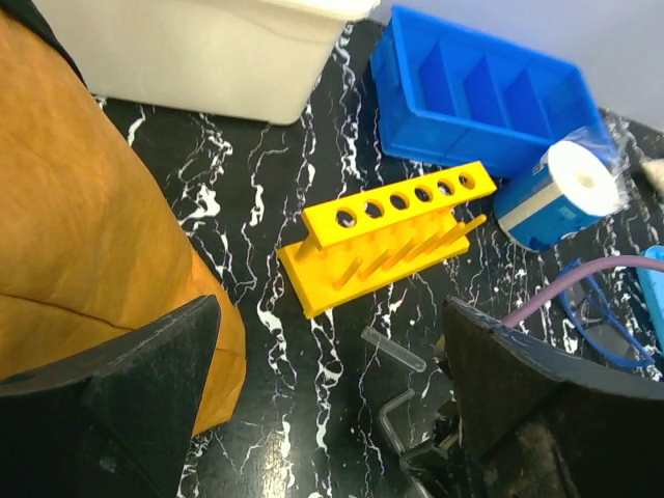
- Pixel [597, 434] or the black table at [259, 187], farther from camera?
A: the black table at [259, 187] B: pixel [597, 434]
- A
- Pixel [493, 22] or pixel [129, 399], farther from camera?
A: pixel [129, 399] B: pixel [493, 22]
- B
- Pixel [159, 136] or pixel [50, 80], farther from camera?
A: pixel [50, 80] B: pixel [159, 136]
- B
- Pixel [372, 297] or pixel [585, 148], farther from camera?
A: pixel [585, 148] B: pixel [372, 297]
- A
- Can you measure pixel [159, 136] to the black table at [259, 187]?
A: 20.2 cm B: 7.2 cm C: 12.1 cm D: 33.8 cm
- C
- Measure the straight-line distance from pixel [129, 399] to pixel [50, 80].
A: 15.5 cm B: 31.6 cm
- A
